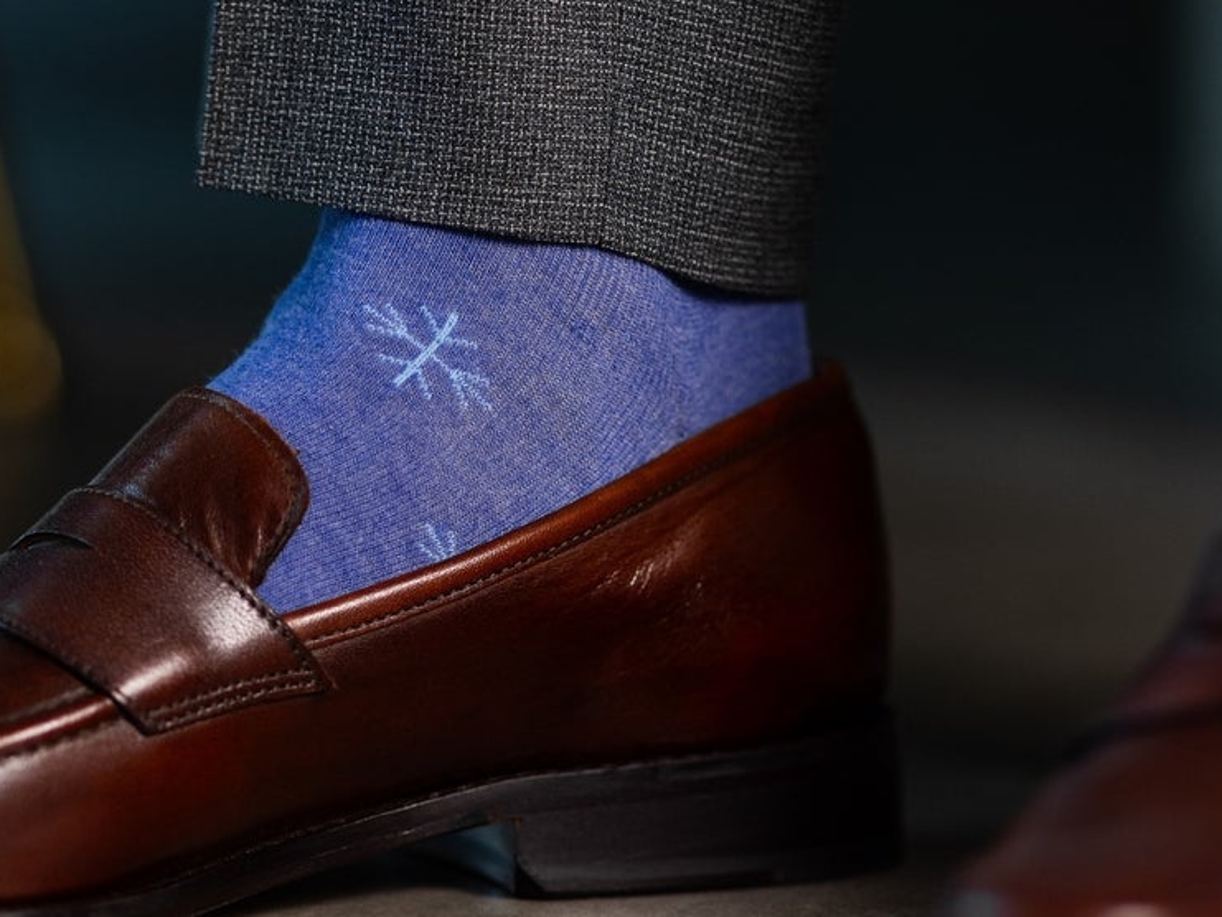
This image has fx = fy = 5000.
What is the true length of the shoe heel at (695, 818), not its size in pixels?
a: 4.9 cm
b: 8.8 cm
c: 16.0 cm
d: 28.9 cm
Answer: b
Estimate how far from the lens the blue dress sock at (480, 385) is.
a: 25.3 cm
b: 13.2 cm
c: 48.5 cm
d: 92.9 cm
Answer: d
